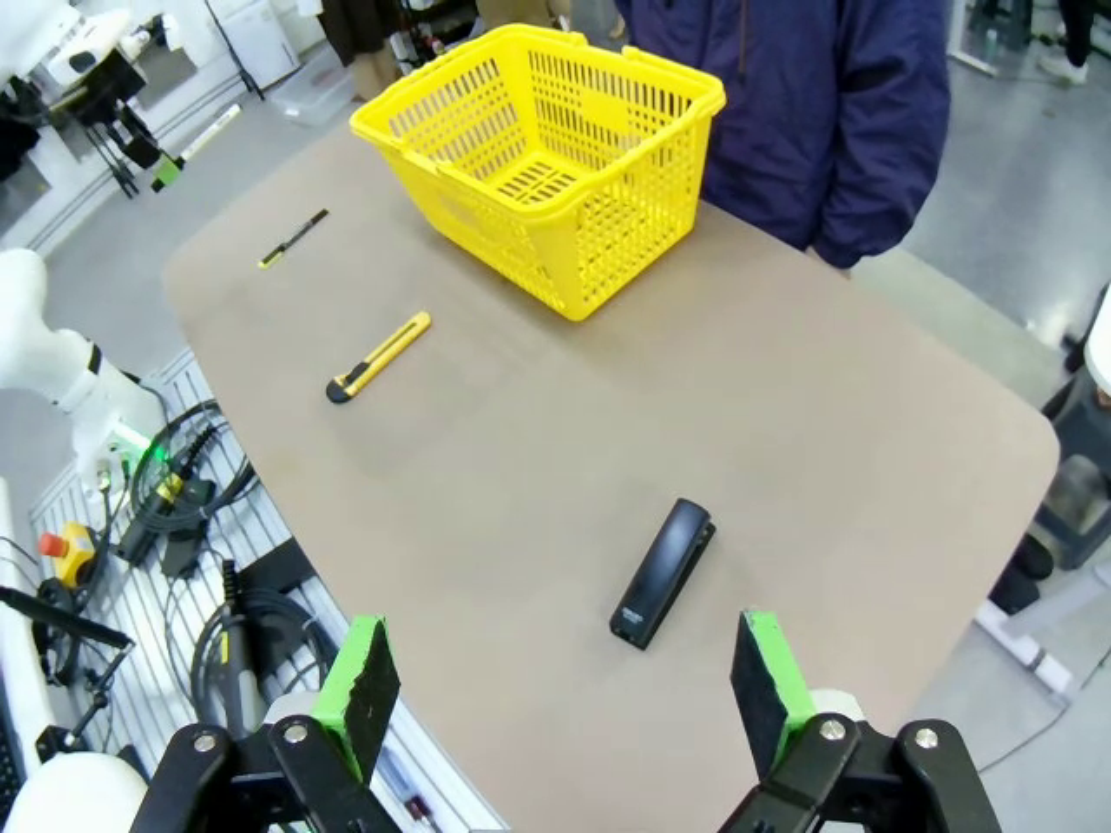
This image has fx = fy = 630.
How long is the black stapler @ [663, 575] from one end to the other?
[A] 22 centimeters [B] 12 centimeters [C] 43 centimeters
=> [B] 12 centimeters
Measure how far the person @ [816, 104] and the black stapler @ [663, 575] are from each other.
[A] 100 centimeters [B] 57 centimeters
=> [B] 57 centimeters
